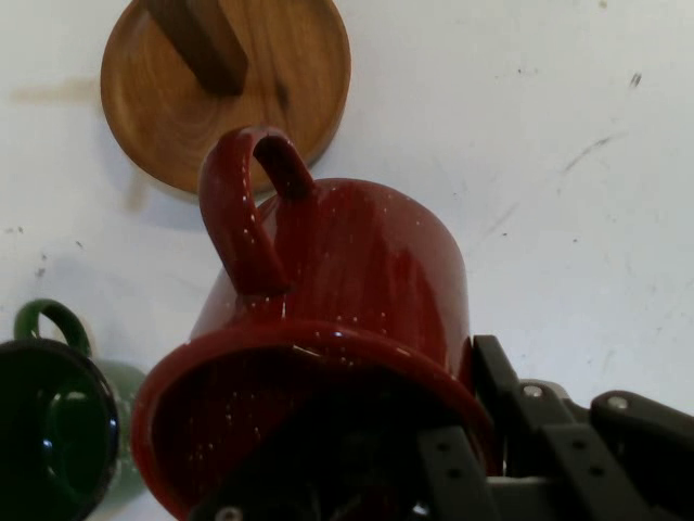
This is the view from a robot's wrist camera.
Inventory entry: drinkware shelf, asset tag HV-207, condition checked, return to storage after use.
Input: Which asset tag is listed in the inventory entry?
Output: HV-207
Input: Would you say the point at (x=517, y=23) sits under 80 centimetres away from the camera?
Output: yes
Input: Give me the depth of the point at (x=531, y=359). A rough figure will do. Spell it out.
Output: thirty-five centimetres
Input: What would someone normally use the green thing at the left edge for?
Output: Drinking hot or cold drinks
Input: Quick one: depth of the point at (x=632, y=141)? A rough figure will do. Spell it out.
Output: thirty-six centimetres
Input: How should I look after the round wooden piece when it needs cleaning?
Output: Wipe it, don't soak it
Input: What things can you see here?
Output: A red mug, a green mug, a round wooden piece with an upright part, and a black gripper on a white surface.
